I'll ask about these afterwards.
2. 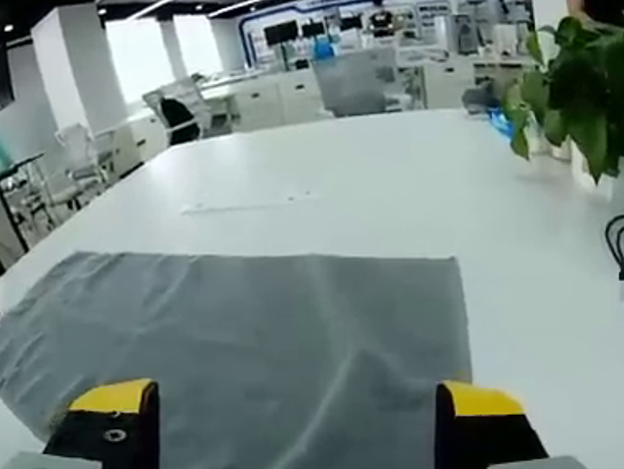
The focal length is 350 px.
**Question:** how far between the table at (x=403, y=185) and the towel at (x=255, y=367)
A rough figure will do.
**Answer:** Approx. 407 mm.

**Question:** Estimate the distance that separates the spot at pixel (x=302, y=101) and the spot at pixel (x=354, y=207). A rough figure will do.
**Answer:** Approx. 2392 mm.

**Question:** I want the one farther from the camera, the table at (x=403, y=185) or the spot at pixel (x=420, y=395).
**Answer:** The table at (x=403, y=185).

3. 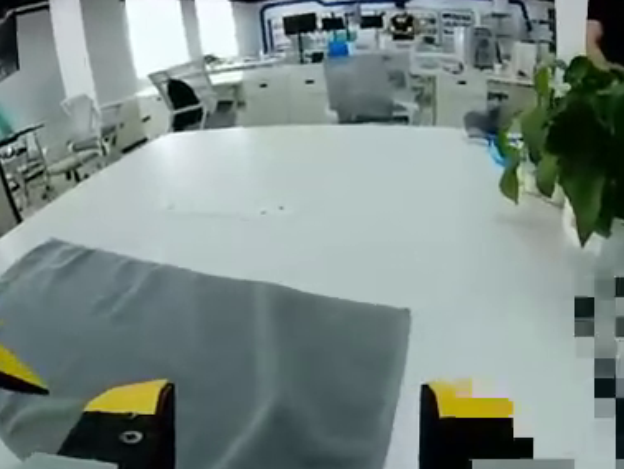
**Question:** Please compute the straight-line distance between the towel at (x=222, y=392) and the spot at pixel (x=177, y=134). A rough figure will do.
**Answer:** Approx. 1145 mm.

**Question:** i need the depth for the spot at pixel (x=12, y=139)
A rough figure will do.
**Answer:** Approx. 1378 mm.

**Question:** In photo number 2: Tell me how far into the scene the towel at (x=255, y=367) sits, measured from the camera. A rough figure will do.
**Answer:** Approx. 310 mm.

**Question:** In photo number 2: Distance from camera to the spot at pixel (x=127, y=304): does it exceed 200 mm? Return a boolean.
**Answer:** True

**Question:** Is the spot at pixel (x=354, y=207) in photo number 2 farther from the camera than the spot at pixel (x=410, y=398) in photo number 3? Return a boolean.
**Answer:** True

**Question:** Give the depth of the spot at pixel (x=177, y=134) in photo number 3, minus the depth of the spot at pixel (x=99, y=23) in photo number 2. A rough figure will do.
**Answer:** -2332 mm.

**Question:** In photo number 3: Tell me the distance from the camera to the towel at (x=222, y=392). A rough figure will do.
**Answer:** Approx. 300 mm.

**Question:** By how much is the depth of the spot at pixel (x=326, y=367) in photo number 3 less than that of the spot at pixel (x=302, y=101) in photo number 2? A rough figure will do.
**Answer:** 2378 mm.

